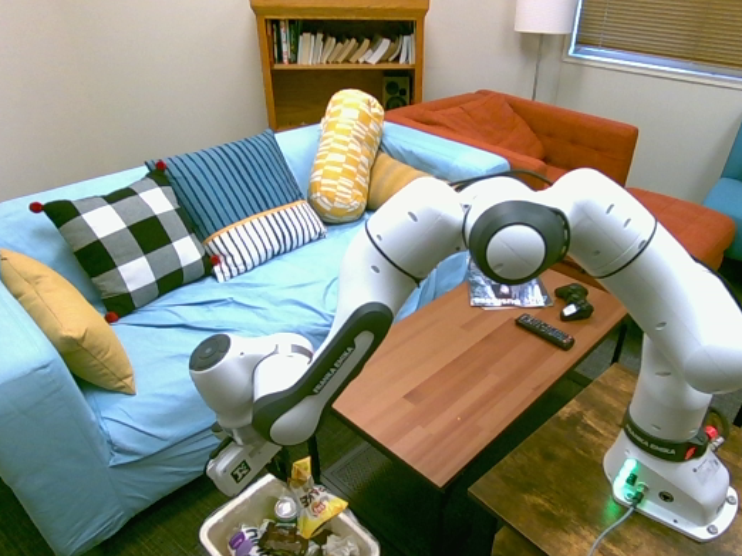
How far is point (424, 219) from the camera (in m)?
0.70
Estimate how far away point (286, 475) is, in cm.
101.6
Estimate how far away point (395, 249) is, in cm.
71.7
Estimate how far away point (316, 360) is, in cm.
74.5
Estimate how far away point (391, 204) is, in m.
0.73
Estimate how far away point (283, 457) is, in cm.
99.4
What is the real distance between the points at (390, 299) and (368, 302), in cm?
3.1
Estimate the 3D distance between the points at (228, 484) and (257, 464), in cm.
5.9
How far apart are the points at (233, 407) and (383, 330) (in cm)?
26.6
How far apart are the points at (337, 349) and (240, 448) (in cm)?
29.1
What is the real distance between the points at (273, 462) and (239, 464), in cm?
8.3
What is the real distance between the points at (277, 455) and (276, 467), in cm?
2.2
